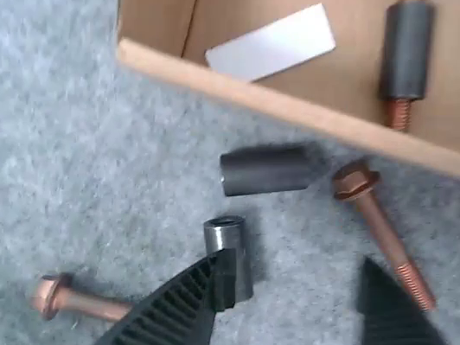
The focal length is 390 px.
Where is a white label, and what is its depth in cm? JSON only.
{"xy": [273, 44], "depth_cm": 15.7}
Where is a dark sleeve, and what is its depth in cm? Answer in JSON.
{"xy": [227, 236], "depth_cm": 15.8}
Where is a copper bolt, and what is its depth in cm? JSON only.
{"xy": [385, 232], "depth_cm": 16.4}
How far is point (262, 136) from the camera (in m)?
0.167
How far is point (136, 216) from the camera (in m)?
0.171
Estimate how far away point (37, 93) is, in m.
0.162
